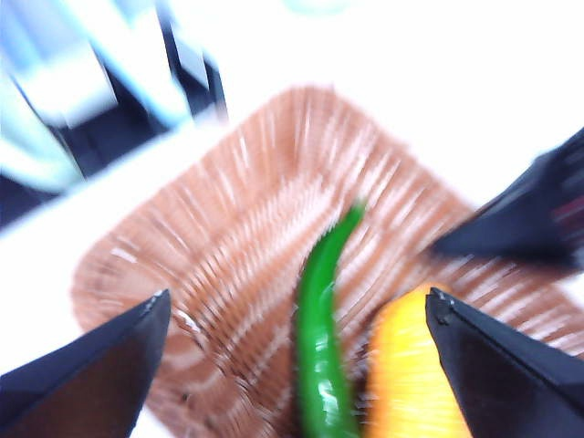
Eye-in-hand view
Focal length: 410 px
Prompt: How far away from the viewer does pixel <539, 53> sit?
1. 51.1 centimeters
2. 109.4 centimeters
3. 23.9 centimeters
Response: 1. 51.1 centimeters

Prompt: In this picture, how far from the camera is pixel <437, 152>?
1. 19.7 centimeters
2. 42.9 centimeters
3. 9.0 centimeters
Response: 2. 42.9 centimeters

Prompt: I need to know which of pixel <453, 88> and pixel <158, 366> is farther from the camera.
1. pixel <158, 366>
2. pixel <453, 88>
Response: 2. pixel <453, 88>

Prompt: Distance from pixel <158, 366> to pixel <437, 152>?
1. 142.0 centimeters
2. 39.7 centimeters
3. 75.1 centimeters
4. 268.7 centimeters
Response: 2. 39.7 centimeters

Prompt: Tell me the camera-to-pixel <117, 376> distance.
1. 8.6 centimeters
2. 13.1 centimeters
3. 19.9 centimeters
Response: 1. 8.6 centimeters

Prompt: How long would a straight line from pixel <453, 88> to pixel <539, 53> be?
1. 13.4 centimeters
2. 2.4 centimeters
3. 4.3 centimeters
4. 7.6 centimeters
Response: 1. 13.4 centimeters

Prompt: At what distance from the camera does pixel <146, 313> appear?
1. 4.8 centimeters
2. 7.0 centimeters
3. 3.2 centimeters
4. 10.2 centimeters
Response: 4. 10.2 centimeters

